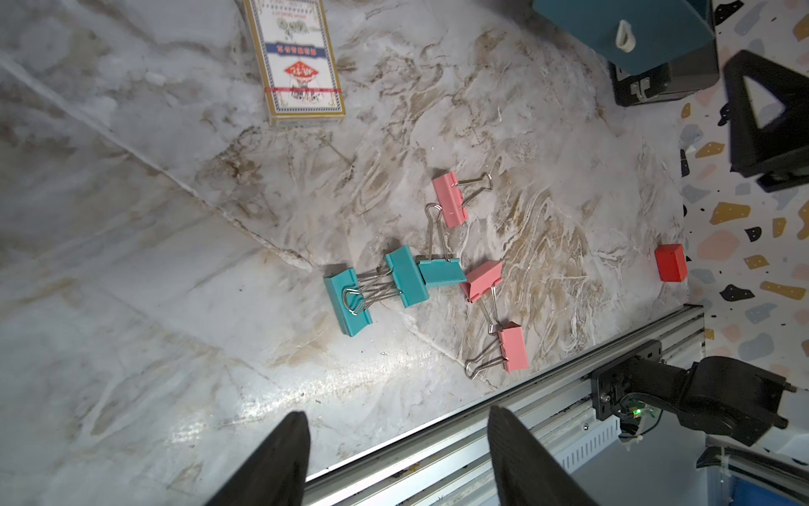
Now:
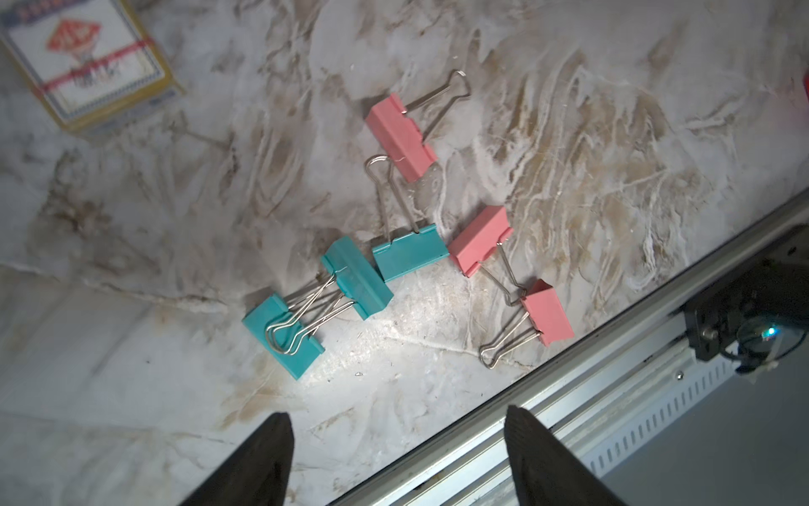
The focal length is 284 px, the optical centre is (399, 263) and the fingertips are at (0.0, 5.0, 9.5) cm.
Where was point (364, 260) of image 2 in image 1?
[414, 266]
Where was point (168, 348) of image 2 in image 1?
[260, 284]
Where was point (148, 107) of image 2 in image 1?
[315, 122]
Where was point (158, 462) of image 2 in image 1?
[210, 382]
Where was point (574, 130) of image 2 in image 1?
[541, 232]
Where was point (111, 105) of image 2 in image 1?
[306, 114]
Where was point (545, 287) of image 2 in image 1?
[515, 326]
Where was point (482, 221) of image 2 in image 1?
[486, 267]
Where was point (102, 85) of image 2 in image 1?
[306, 102]
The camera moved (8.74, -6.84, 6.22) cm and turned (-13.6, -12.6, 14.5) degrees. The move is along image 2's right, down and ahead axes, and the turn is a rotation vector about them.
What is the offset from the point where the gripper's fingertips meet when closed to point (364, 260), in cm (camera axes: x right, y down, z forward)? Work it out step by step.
In image 1: (414, 266)
Lens distortion: small
Corrected for the turn = (414, 266) rotated by (13.6, 12.6, -14.5) degrees = (471, 184)
Parallax in x = 471 - 364 = 107 px
Pixels from centre = 471 - 399 = 72 px
Depth = (focal length * move right - pixels from centre * move ahead) / parallax = (284 * 8.74 - 72 * 6.22) / 107 = (2482.16 - 447.84) / 107 = 2034.32 / 107 = 19.0 cm
Right of the camera = (x - centre x) * depth / focal length = (364 - 399) * 19.0 / 284 = -2.3 cm
Down from the camera = (y - centre y) * depth / focal length = (260 - 263) * 19.0 / 284 = -0.2 cm
From the fingertips = (right, down, depth) - fingertips = (-2.3, -0.2, 19.0) - (0.0, 5.0, 9.5) = (-2.3, -5.2, 9.5) cm
Is that point where the fingertips would close? no
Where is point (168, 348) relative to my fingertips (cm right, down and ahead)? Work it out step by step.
In image 1: (260, 284)
Lens distortion: small
Corrected for the turn = (260, 284) rotated by (13.6, 12.6, -14.5) degrees = (331, 242)
Parallax in x = 331 - 168 = 163 px
Pixels from centre = 331 - 399 = -68 px
Depth = (focal length * move right - pixels from centre * move ahead) / parallax = (284 * 8.74 - (-68) * 6.22) / 163 = (2482.16 - (-422.96)) / 163 = 2905.12 / 163 = 17.8 cm
Right of the camera ≈ -14.5 cm
Down from the camera ≈ 5.0 cm
From the fingertips = (right, down, depth) - fingertips = (-14.5, 5.0, 17.8) - (0.0, 5.0, 9.5) = (-14.5, 0.0, 8.3) cm
Is that point where the fingertips would close? no
